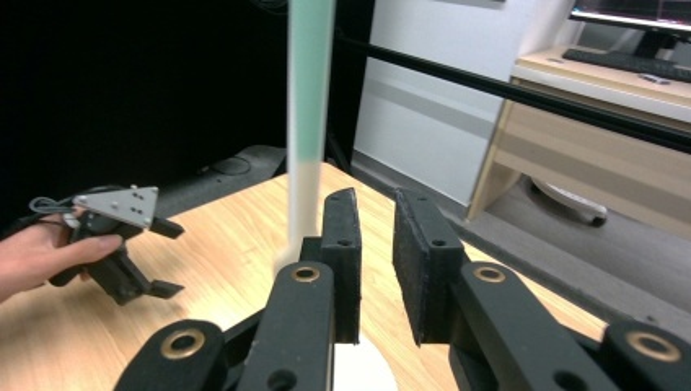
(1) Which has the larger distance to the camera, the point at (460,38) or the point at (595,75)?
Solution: The point at (460,38).
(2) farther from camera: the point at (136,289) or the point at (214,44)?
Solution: The point at (214,44).
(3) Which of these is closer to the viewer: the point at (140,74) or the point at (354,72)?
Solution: The point at (140,74).
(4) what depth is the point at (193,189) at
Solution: Approx. 1.7 m.
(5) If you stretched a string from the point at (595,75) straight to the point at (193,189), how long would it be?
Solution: Approx. 1.7 m.
